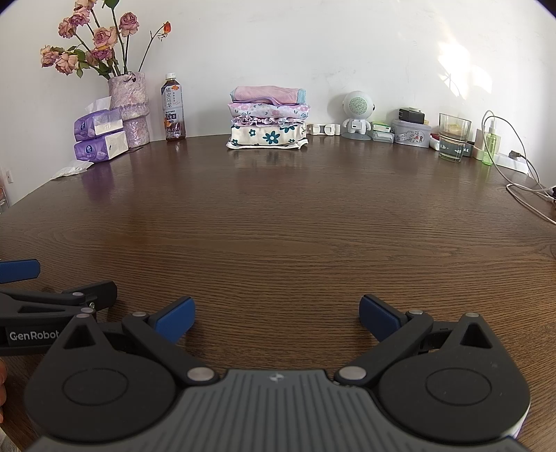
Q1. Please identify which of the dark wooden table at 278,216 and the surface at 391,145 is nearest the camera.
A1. The dark wooden table at 278,216

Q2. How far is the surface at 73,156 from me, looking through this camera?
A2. ~84.2 cm

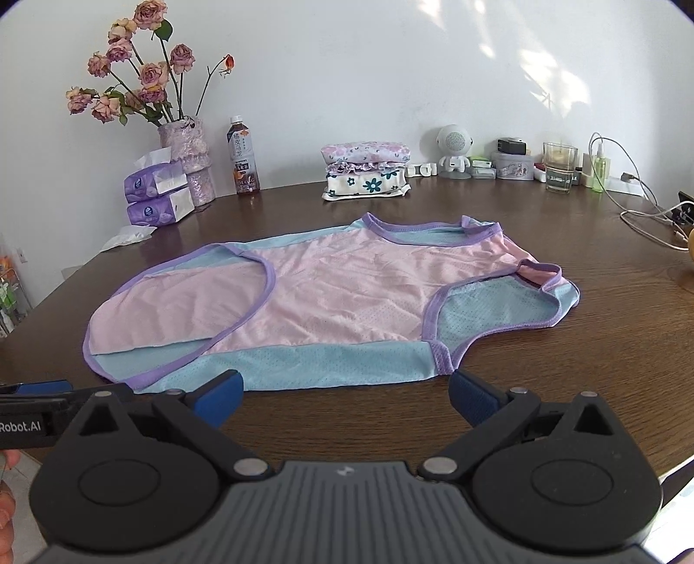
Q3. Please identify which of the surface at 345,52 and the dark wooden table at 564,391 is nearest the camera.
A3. The dark wooden table at 564,391

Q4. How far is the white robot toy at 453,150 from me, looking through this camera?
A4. ~69.8 cm

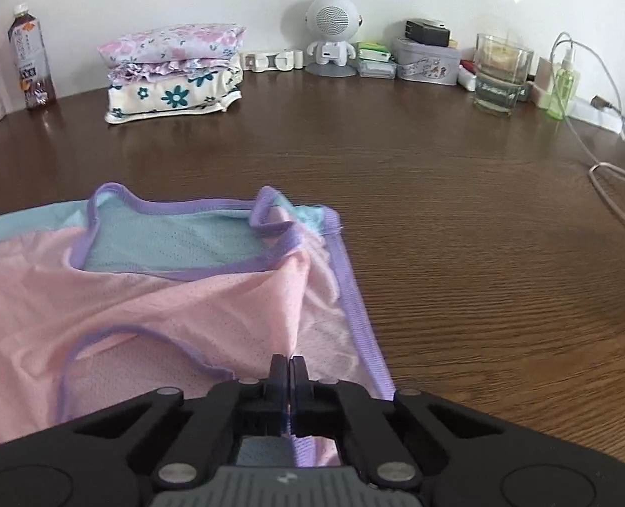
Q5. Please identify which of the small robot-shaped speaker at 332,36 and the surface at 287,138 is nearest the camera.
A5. The surface at 287,138

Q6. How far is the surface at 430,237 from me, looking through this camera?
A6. ~25.3 cm

